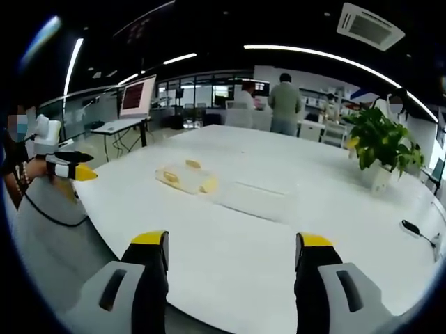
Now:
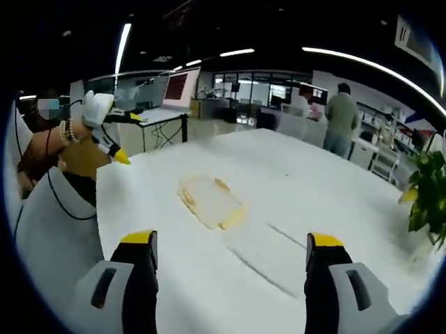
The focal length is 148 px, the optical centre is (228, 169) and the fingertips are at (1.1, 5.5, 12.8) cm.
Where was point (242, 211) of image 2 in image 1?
[215, 179]
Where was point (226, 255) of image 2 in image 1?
[215, 209]
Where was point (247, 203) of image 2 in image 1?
[217, 174]
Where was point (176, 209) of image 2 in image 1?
[160, 189]
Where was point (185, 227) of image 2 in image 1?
[173, 198]
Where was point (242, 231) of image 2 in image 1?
[221, 191]
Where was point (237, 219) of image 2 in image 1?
[214, 184]
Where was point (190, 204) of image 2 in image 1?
[173, 182]
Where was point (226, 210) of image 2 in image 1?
[202, 180]
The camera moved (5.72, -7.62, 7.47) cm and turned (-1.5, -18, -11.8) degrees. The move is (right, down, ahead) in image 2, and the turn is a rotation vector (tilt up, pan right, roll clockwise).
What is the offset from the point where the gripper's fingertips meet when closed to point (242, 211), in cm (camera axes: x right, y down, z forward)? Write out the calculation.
In image 1: (215, 179)
Lens distortion: small
Corrected for the turn = (215, 179) rotated by (1.5, 18, 11.8) degrees = (260, 177)
Parallax in y = 177 - 211 = -34 px
Pixels from centre = 177 - 169 = 8 px
Depth = (focal length * move down - pixels from centre * move ahead) / parallax = (148 * (-7.62) - 8 * 7.47) / (-34) = (-1127.76 - 59.76) / (-34) = -1187.52 / (-34) = 34.9 cm
Right of the camera: about 3.5 cm
Down from the camera: about 10.2 cm
From the fingertips = (right, down, depth) - fingertips = (3.5, 10.2, 34.9) - (1.1, 5.5, 12.8) = (2.4, 4.7, 22.1) cm
Between the fingers? no
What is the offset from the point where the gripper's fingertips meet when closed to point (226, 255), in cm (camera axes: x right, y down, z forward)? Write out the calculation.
In image 1: (215, 209)
Lens distortion: too large to triangulate
Depth by eye: about 23.5 cm
Right of the camera: about -0.3 cm
Down from the camera: about 15.7 cm
From the fingertips = (right, down, depth) - fingertips = (-0.3, 15.7, 23.5) - (1.1, 5.5, 12.8) = (-1.4, 10.2, 10.7) cm
Between the fingers? no
